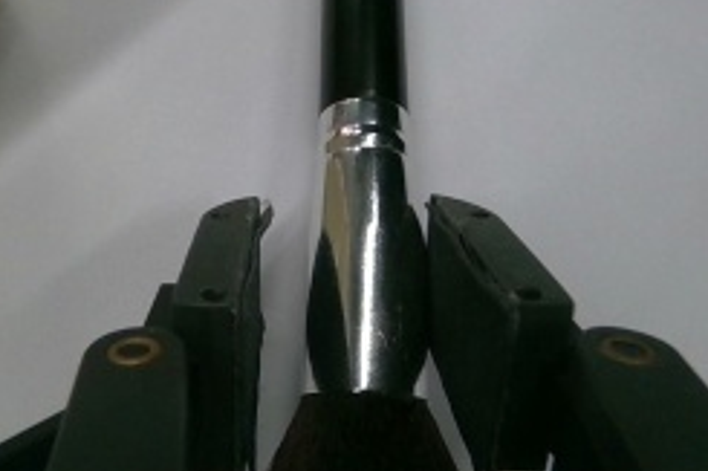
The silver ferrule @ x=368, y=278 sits 3 inches from the camera.
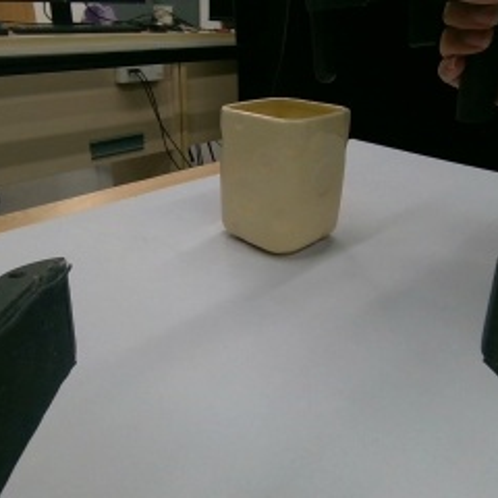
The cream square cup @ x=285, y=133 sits 12 inches from the camera.
